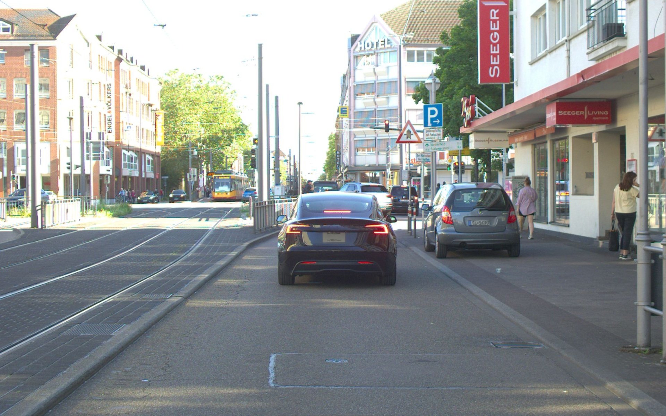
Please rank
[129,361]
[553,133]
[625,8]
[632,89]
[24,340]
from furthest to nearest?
[553,133] > [625,8] > [632,89] > [24,340] > [129,361]

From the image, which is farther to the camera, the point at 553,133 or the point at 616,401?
the point at 553,133

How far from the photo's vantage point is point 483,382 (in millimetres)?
9322

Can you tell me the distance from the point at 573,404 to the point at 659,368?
68.8 inches

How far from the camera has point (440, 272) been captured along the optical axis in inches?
843

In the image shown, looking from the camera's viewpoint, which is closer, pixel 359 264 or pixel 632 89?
pixel 359 264

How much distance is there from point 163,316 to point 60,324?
1191mm

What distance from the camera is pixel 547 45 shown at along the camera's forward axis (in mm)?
36803

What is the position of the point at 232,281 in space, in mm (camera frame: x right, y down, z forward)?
(-1605, 1256, 19357)

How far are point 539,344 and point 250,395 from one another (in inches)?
158

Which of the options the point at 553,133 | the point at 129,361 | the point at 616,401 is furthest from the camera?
the point at 553,133

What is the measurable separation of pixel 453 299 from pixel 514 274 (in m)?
4.44

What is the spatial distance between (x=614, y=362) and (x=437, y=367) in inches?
61.3

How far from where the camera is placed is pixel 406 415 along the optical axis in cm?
802

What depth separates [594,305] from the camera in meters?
15.2

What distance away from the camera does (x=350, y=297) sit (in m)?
16.7

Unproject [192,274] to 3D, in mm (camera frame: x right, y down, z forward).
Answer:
(-2308, 1163, 19808)

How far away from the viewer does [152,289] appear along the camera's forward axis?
1693 cm

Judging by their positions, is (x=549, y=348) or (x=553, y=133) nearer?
(x=549, y=348)

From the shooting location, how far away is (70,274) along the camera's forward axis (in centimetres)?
1982

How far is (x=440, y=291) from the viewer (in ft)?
58.0

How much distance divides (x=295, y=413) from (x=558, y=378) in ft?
8.51

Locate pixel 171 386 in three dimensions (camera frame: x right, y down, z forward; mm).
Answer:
(-1238, 1408, 9210)
